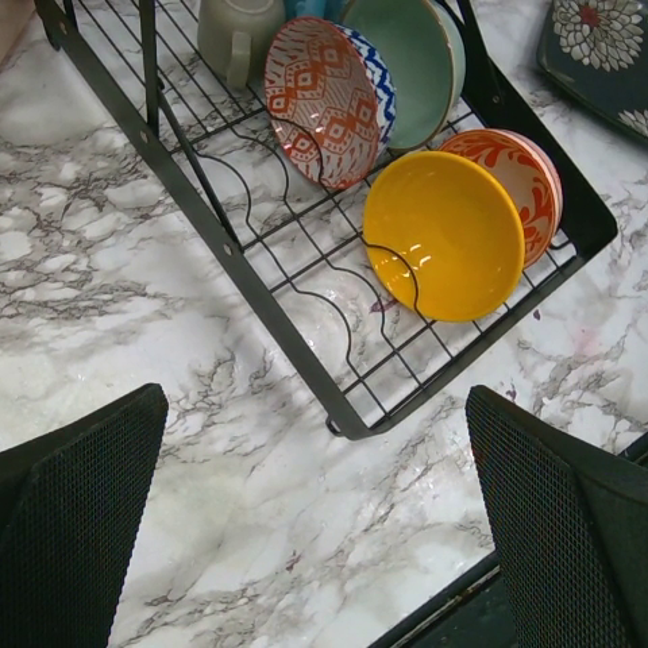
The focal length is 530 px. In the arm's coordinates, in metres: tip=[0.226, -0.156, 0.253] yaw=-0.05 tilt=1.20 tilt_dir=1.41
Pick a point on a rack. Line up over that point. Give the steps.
Rack: at (285, 235)
Going straight down, the gripper lands at: (239, 457)
Offset right in the picture ≈ 0.026 m
Offset up in the picture ≈ 0.172 m
Picture right, in the arm's axes = (cos(yaw), sin(yaw)) = (cos(-0.05), sin(-0.05)) = (0.999, -0.050)
Picture up, in the arm's axes = (-sin(yaw), cos(yaw)) = (0.050, 0.999)
Move = offset right × picture right + offset up × picture up = 0.026 × (0.999, -0.050) + 0.172 × (0.050, 0.999) = (0.035, 0.171) m
New position = tip + move = (0.226, -0.156) + (0.035, 0.171) = (0.261, 0.015) m
Distance to move = √(0.035² + 0.171²) = 0.175 m
Lined up before the move (within 0.02 m)? 0.175 ≥ 0.02, so no
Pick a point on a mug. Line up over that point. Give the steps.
Mug: at (236, 30)
Going straight down, the gripper lands at: (239, 457)
Offset right in the picture ≈ -0.026 m
Offset up in the picture ≈ 0.291 m
Picture right, in the arm's axes = (cos(yaw), sin(yaw)) = (cos(-0.05), sin(-0.05)) = (0.999, -0.050)
Picture up, in the arm's axes = (-sin(yaw), cos(yaw)) = (0.050, 0.999)
Move = offset right × picture right + offset up × picture up = -0.026 × (0.999, -0.050) + 0.291 × (0.050, 0.999) = (-0.011, 0.292) m
New position = tip + move = (0.226, -0.156) + (-0.011, 0.292) = (0.215, 0.136) m
Distance to move = √((-0.011)² + 0.292²) = 0.292 m
Lined up before the move (within 0.02 m)? 0.292 ≥ 0.02, so no
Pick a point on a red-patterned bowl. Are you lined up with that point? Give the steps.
Red-patterned bowl: at (501, 154)
Going straight down, the gripper lands at: (239, 457)
Offset right in the picture ≈ 0.159 m
Offset up in the picture ≈ 0.200 m
Picture right, in the arm's axes = (cos(yaw), sin(yaw)) = (cos(-0.05), sin(-0.05)) = (0.999, -0.050)
Picture up, in the arm's axes = (-sin(yaw), cos(yaw)) = (0.050, 0.999)
Move = offset right × picture right + offset up × picture up = 0.159 × (0.999, -0.050) + 0.200 × (0.050, 0.999) = (0.169, 0.192) m
New position = tip + move = (0.226, -0.156) + (0.169, 0.192) = (0.395, 0.036) m
Distance to move = √(0.169² + 0.192²) = 0.256 m
Lined up (within 0.02 m)? 0.256 ≥ 0.02, so no
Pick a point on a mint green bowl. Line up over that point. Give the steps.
Mint green bowl: at (413, 34)
Going straight down, the gripper lands at: (239, 457)
Offset right in the picture ≈ 0.100 m
Offset up in the picture ≈ 0.292 m
Picture right, in the arm's axes = (cos(yaw), sin(yaw)) = (cos(-0.05), sin(-0.05)) = (0.999, -0.050)
Picture up, in the arm's axes = (-sin(yaw), cos(yaw)) = (0.050, 0.999)
Move = offset right × picture right + offset up × picture up = 0.100 × (0.999, -0.050) + 0.292 × (0.050, 0.999) = (0.115, 0.287) m
New position = tip + move = (0.226, -0.156) + (0.115, 0.287) = (0.341, 0.131) m
Distance to move = √(0.115² + 0.287²) = 0.309 m
Lined up before the move (within 0.02 m)? 0.309 ≥ 0.02, so no
